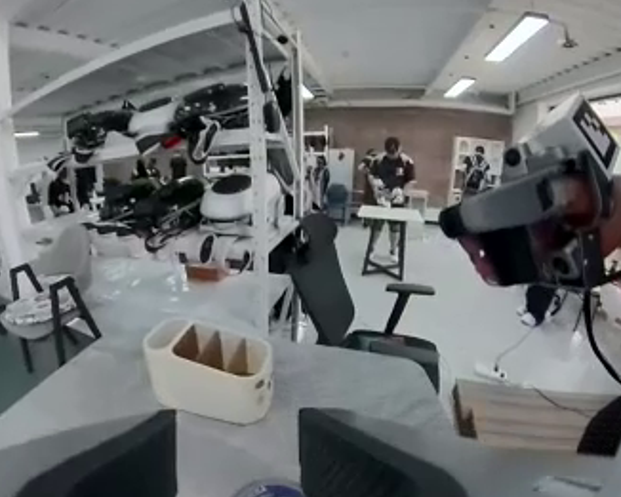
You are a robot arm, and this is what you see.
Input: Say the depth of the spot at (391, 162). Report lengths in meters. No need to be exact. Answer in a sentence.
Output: The spot at (391, 162) appears at a camera distance of 4.4 m.
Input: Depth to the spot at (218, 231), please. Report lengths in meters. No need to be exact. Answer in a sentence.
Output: The spot at (218, 231) lies at roughly 1.1 m from the camera.
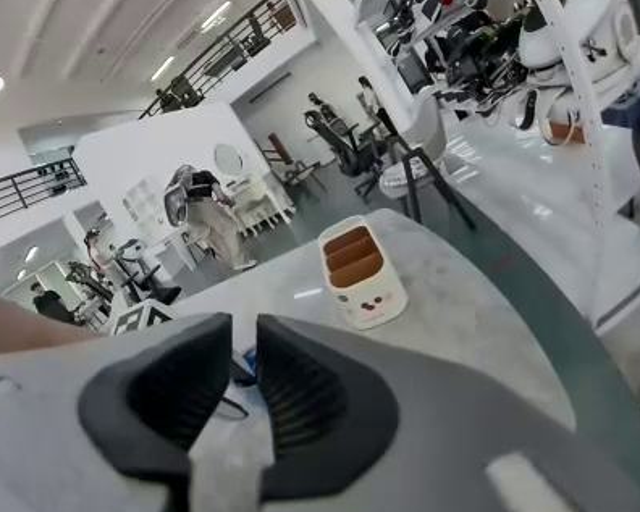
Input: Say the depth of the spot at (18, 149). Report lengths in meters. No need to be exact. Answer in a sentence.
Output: The spot at (18, 149) appears at a camera distance of 2.3 m.
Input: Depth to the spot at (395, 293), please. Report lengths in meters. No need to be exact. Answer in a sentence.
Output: The spot at (395, 293) lies at roughly 0.4 m from the camera.
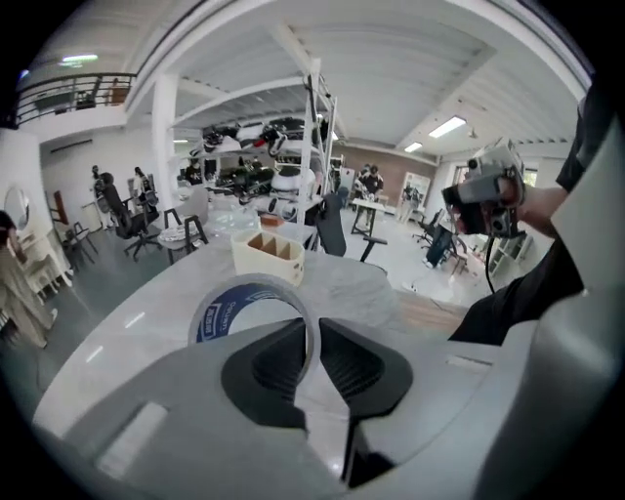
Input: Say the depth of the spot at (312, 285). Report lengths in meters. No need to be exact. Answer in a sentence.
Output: The spot at (312, 285) appears at a camera distance of 0.4 m.
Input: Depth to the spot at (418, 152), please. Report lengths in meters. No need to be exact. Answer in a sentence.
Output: The spot at (418, 152) lies at roughly 4.3 m from the camera.
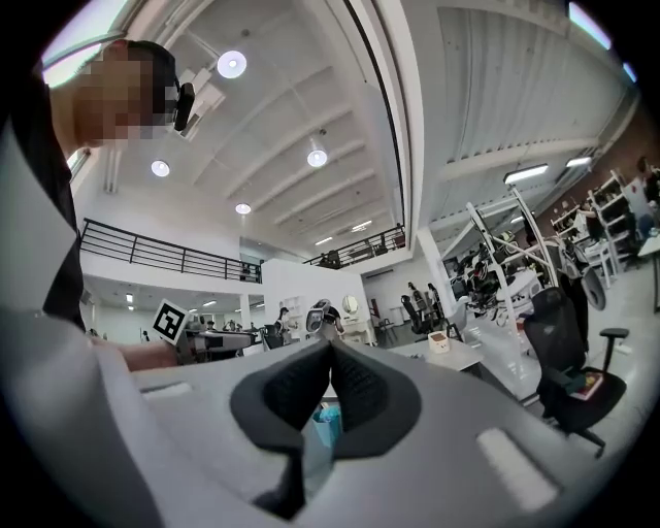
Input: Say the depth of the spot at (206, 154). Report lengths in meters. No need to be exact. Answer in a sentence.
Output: The spot at (206, 154) appears at a camera distance of 3.5 m.
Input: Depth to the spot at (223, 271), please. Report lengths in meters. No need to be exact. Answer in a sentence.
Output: The spot at (223, 271) lies at roughly 5.0 m from the camera.
